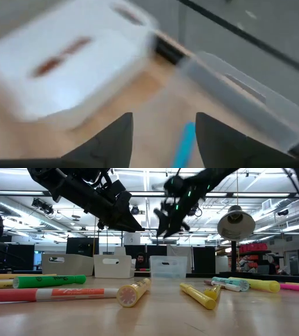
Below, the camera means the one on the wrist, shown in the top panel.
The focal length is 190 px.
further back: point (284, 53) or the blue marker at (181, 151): point (284, 53)
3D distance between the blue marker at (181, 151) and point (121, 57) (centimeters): 18.0
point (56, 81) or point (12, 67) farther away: point (56, 81)
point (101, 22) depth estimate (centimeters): 34.4
